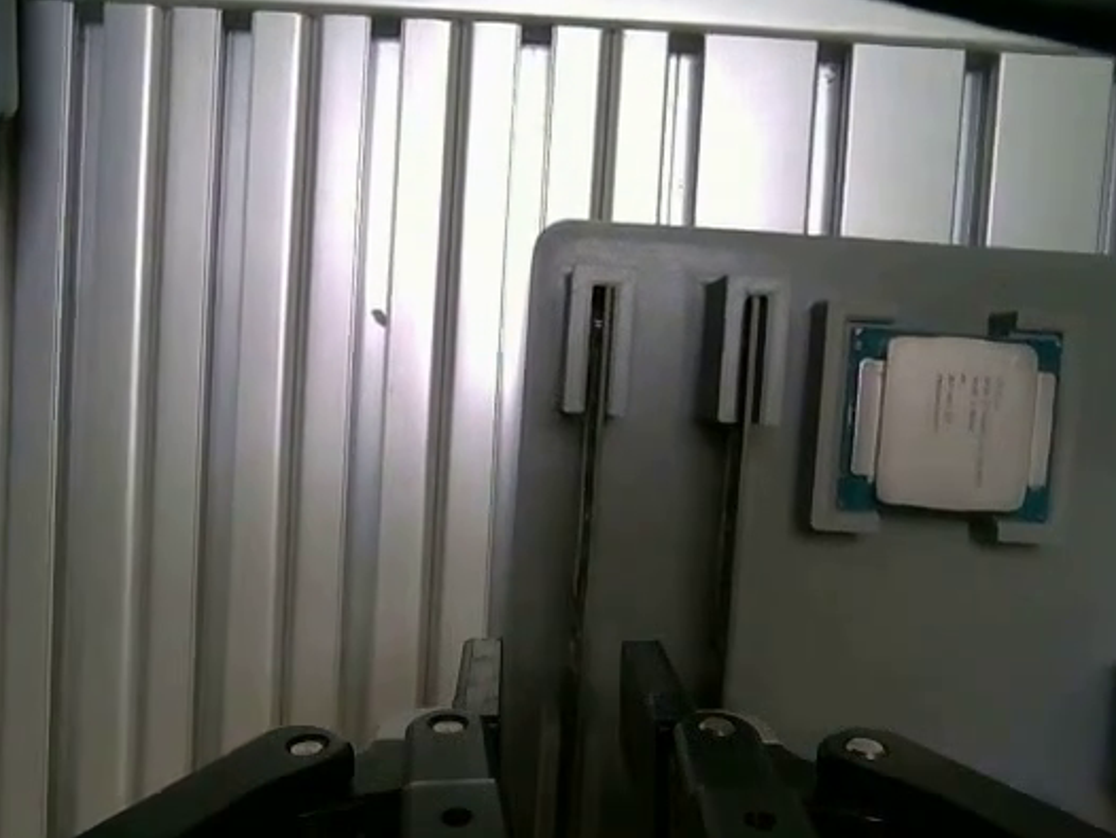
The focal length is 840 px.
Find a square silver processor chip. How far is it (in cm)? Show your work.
Pixel: (955, 442)
Edges: (950, 510), (963, 337)
Apparent size = sqrt((963 - 950)**2 + (510 - 337)**2) = 173 px
Actual size ~ 4.3 cm
Distance = focal length * actual size / apparent size = 840 * 4.3 / 173 = 20.9 cm
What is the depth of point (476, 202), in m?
0.23
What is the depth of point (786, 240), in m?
0.22
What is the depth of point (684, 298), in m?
0.22
